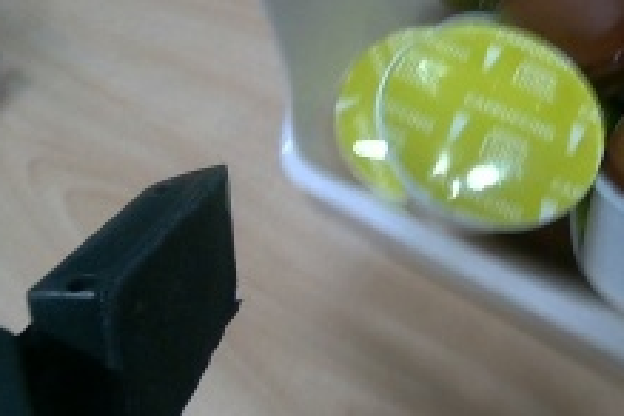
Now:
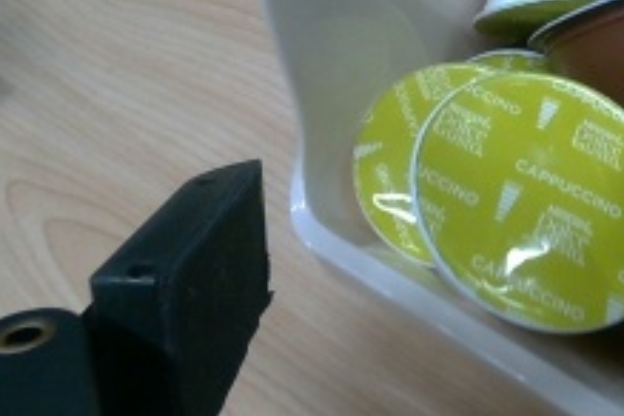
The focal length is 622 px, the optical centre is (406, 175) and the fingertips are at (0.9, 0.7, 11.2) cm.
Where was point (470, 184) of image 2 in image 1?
[426, 115]
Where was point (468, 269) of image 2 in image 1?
[424, 183]
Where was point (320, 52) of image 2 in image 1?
[304, 23]
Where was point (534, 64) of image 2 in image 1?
[485, 21]
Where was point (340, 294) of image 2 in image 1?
[330, 235]
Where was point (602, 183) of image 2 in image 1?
[537, 111]
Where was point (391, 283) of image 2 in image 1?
[372, 214]
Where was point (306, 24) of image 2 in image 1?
[291, 0]
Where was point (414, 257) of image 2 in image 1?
[388, 195]
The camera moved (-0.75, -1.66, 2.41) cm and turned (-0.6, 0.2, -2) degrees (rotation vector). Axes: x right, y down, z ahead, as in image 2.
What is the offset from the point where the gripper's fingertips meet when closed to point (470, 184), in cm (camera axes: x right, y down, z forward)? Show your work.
Same point in image 1: (426, 115)
Lens distortion: small
With the camera's turn undone = (426, 115) rotated by (0.6, -0.2, 2) degrees = (426, 109)
Parallax in y = 109 - 184 = -75 px
Pixels from centre = 109 - 175 = -66 px
Depth = (focal length * move down - pixels from centre * move ahead) / parallax = (622 * (-1.66) - (-66) * 2.41) / (-75) = (-1032.52 - (-159.06)) / (-75) = -873.46 / (-75) = 11.6 cm
Right of the camera = (x - centre x) * depth / focal length = (470 - 406) * 11.6 / 622 = 1.2 cm
Down from the camera = (y - centre y) * depth / focal length = (184 - 175) * 11.6 / 622 = 0.2 cm
From the fingertips = (right, down, depth) - fingertips = (1.2, 0.2, 11.6) - (0.9, 0.7, 11.2) = (0.3, -0.5, 0.4) cm
Is that point where the fingertips would close? yes
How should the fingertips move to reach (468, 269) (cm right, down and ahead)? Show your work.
Same point in image 1: (424, 183)
Lens distortion: small
With the camera's turn undone = (424, 183) rotated by (0.6, -0.2, 2) degrees = (422, 177)
Parallax in y = 177 - 269 = -92 px
Pixels from centre = 177 - 175 = 2 px
Depth = (focal length * move down - pixels from centre * move ahead) / parallax = (622 * (-1.66) - 2 * 2.41) / (-92) = (-1032.52 - 4.82) / (-92) = -1037.34 / (-92) = 11.3 cm
Right of the camera = (x - centre x) * depth / focal length = (468 - 406) * 11.3 / 622 = 1.1 cm
Down from the camera = (y - centre y) * depth / focal length = (269 - 175) * 11.3 / 622 = 1.7 cm
From the fingertips = (right, down, depth) - fingertips = (1.1, 1.7, 11.3) - (0.9, 0.7, 11.2) = (0.2, 1.0, 0.1) cm
Is that point where the fingertips would close? yes
